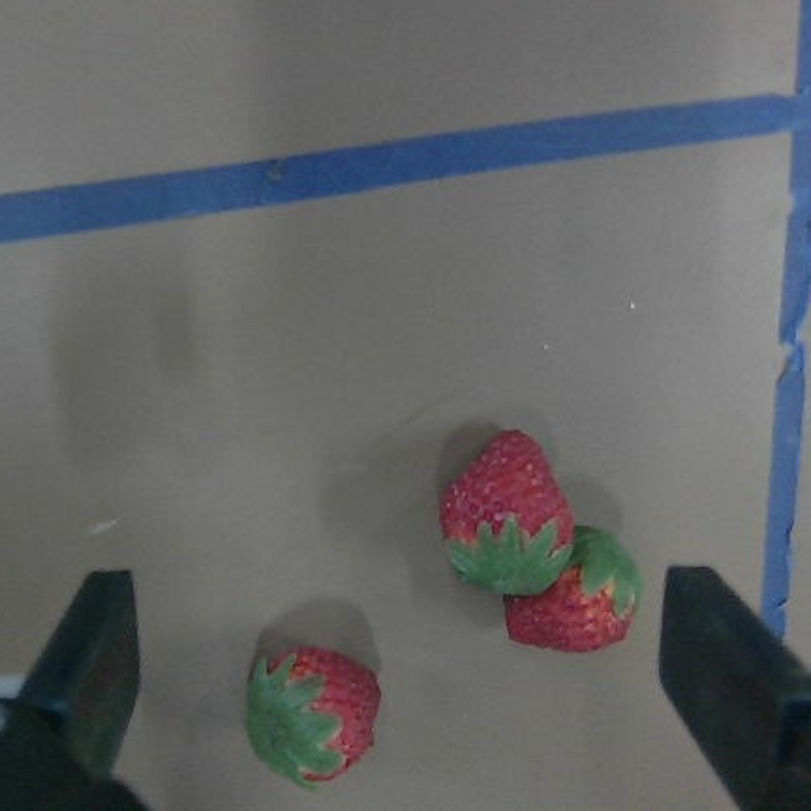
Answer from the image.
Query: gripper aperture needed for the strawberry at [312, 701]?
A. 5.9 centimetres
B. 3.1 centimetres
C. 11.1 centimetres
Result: B
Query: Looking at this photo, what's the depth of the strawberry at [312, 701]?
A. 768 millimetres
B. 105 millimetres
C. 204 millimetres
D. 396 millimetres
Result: C
